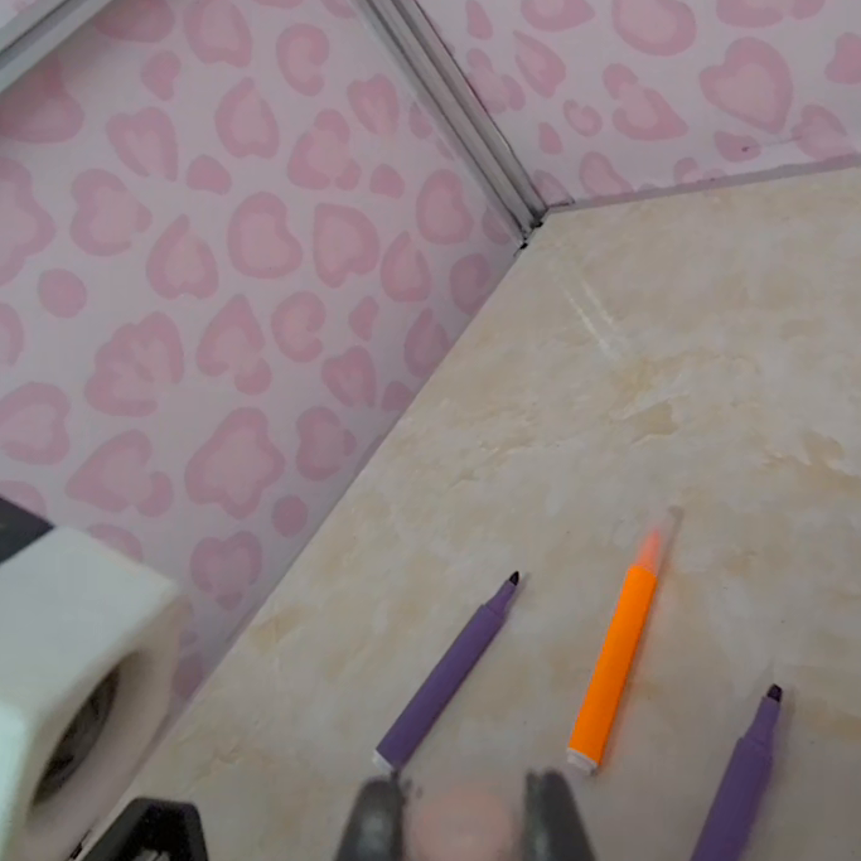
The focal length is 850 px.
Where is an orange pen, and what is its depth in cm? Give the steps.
Position in the image: (591, 733)
Edge pixels: (580, 769), (656, 522)
Span in pixels = sqrt((656 - 580)^2 + (769 - 522)^2) = 258 px
True span ≈ 12.6 cm
Distance from the camera = focal length * true span / span in pixels = 850 * 12.6 / 258 = 41.5 cm
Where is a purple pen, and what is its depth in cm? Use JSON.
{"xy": [406, 733], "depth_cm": 45.8}
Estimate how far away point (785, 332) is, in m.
0.508
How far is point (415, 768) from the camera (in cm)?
44.9
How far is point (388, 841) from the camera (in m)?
0.081
